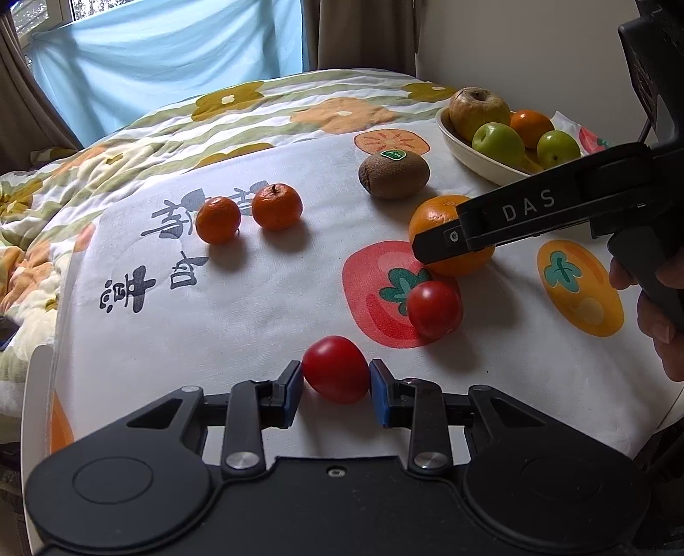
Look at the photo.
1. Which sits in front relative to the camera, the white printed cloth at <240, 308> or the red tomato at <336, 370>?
The red tomato.
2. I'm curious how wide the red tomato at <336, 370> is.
1.1 inches.
